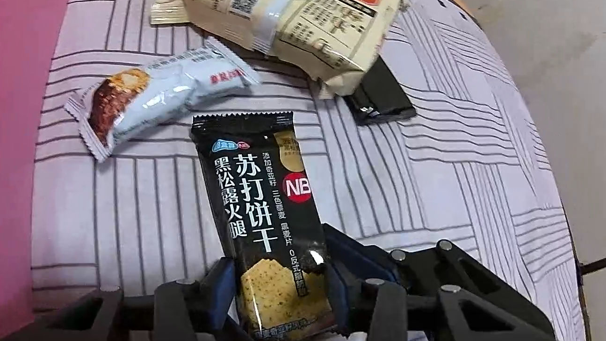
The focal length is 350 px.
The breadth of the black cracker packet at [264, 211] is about 5 centimeters.
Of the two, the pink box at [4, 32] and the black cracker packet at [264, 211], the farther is the black cracker packet.
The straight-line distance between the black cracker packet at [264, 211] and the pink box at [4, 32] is 13 centimeters.
